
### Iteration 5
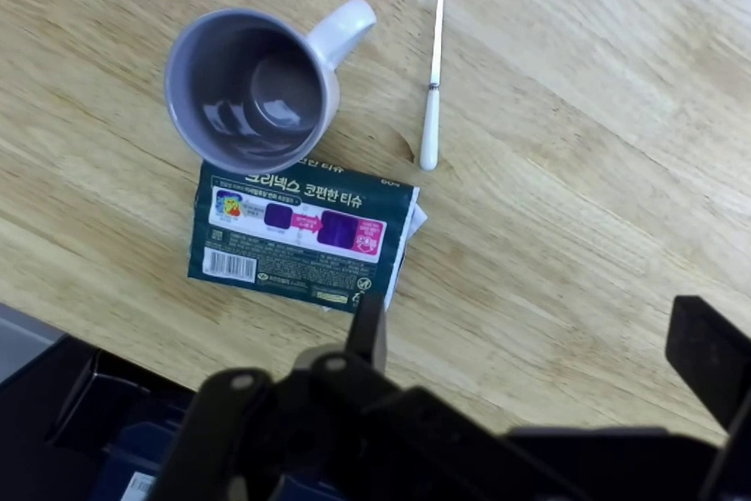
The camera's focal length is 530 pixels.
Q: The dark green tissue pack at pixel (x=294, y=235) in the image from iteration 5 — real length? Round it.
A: Roughly 16 cm.
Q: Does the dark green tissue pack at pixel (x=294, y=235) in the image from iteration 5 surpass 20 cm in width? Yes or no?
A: No

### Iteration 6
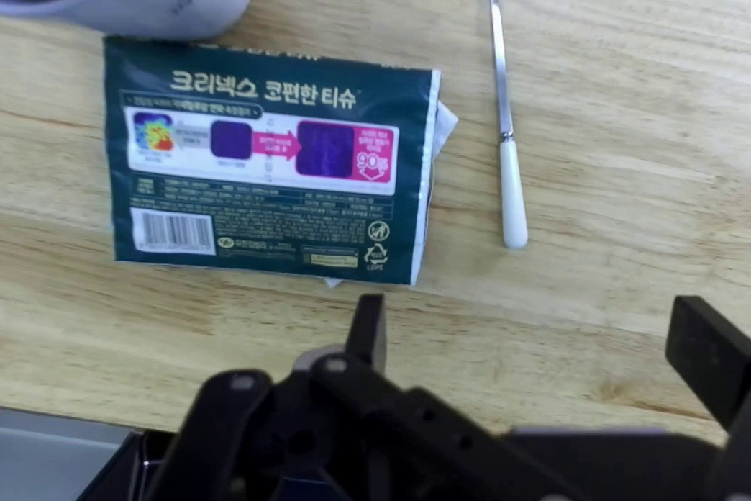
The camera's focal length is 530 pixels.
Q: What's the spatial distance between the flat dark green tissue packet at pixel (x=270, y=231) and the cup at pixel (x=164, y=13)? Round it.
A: 11 cm or so.
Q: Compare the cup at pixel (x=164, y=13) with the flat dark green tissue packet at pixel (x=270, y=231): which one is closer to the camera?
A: Going with the cup.
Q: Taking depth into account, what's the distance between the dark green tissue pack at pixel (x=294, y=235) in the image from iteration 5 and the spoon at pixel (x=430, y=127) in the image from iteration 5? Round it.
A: Roughly 13 cm in a straight line.
